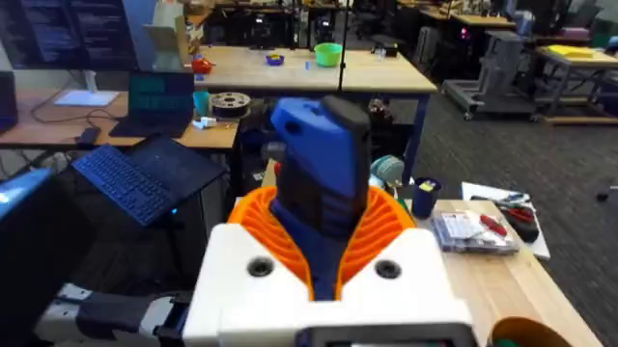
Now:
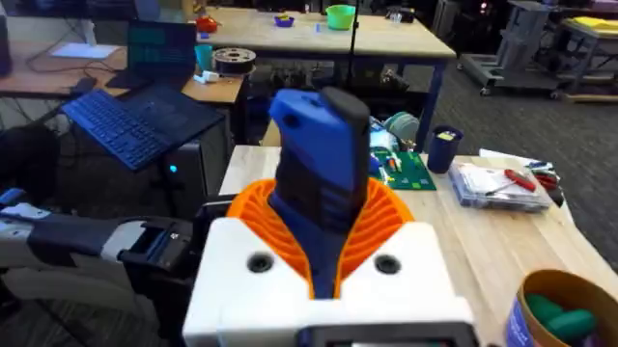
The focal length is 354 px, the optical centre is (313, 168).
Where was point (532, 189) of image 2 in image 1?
[504, 234]
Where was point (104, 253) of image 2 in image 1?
[142, 329]
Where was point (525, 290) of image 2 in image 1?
[494, 337]
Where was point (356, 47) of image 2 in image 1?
[344, 84]
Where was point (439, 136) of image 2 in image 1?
[420, 187]
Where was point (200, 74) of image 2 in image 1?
[198, 120]
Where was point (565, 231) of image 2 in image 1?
[534, 273]
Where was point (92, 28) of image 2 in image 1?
[93, 75]
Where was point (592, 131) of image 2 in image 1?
[570, 153]
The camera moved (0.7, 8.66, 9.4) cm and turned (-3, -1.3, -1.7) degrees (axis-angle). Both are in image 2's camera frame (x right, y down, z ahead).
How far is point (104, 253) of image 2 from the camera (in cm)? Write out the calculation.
In image 1: (142, 329)
Lens distortion: small
Corrected for the turn = (142, 329) rotated by (3, 1.3, 1.7) degrees = (151, 301)
Disparity in y = 301 - 253 = 48 px
Pixels from centre = 301 - 168 = 133 px
Depth = (focal length * move down - pixels from centre * move ahead) / disparity = (354 * 8.66 - 133 * 9.4) / 48 = (3065.64 - 1250.2) / 48 = 1815.44 / 48 = 37.8 cm
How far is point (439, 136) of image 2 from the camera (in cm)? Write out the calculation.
In image 1: (420, 187)
Lens distortion: small
Corrected for the turn = (420, 187) rotated by (3, 1.3, 1.7) degrees = (428, 172)
Disparity in y = 172 - 136 = 36 px
Pixels from centre = 172 - 168 = 4 px
Depth = (focal length * move down - pixels from centre * move ahead) / disparity = (354 * 8.66 - 4 * 9.4) / 36 = (3065.64 - 37.6) / 36 = 3028.04 / 36 = 84.1 cm
